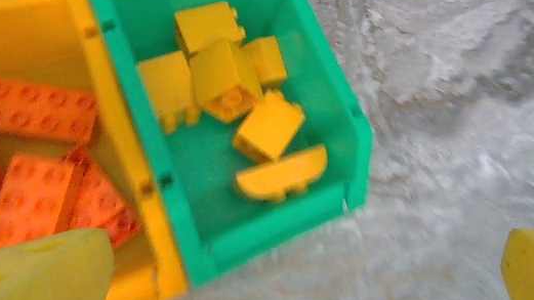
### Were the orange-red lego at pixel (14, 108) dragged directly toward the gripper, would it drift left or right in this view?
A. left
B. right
B

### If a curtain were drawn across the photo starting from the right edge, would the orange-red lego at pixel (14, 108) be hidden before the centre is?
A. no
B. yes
A

